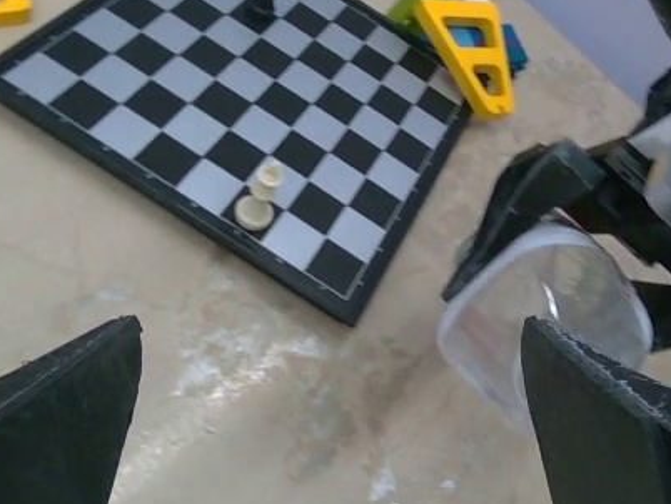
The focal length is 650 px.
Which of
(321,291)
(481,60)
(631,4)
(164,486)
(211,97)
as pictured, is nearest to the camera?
(164,486)

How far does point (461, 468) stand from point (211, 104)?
0.324 metres

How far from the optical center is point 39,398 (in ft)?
0.340

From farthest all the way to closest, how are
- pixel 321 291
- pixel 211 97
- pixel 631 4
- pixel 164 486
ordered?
pixel 631 4 > pixel 211 97 > pixel 321 291 > pixel 164 486

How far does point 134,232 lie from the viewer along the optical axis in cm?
45.3

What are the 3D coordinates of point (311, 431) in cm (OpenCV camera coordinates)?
(-1.5, 11.5, 42.5)

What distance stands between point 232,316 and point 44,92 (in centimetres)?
20.7

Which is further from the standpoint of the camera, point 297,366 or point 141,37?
point 141,37

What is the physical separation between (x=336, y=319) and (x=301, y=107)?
0.604 ft

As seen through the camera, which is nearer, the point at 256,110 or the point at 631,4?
the point at 256,110

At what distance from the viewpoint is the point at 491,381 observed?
11.03 inches

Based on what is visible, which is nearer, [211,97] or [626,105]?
[211,97]

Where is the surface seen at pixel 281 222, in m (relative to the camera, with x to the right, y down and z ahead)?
(-0.039, -0.021, 0.471)

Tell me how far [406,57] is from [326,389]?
33.5 centimetres

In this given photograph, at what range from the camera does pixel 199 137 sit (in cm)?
48.5

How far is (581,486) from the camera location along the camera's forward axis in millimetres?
108

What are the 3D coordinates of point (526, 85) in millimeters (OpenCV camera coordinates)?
(208, -181, 692)

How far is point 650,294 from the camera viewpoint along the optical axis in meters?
0.293

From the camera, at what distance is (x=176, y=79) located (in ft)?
1.657

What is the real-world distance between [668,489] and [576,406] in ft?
0.105

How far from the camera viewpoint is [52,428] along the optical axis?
0.355ft

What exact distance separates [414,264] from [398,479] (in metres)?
0.167

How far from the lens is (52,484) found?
10.8 centimetres
